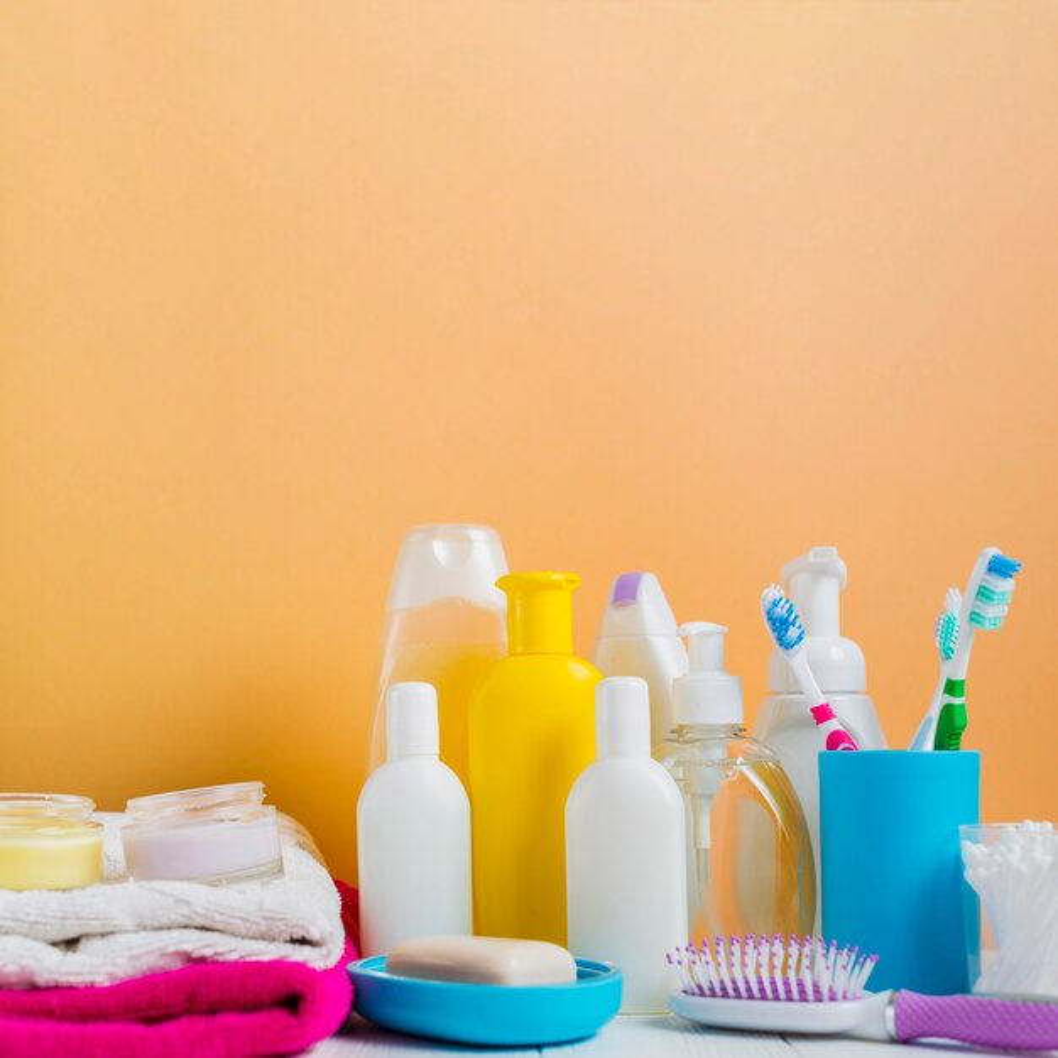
Can you tell how far the transparent soap dispenser bottle near column 736, row 808 is from the camera? Round it.
Answer:
107 centimeters
Can you tell how far the blue plastic cup near column 899, row 862 is from the camera? Round it.
Answer:
101 centimeters
Can you tell how far the toothbrush with blue bristles near column 970, row 621 is from the camera? Round it.
Answer:
105 centimeters
Can you tell how far the blue soap dish near column 487, row 1006 is from the camera? Round it.
Answer:
92 centimeters
Can you tell how far the yellow shampoo bottle near column 528, row 759 is from the camera? Round it.
Answer:
107 centimeters
Can you tell how far the white translucent bottle near column 828, row 673 is from the camera? Round it.
Answer:
111 centimeters
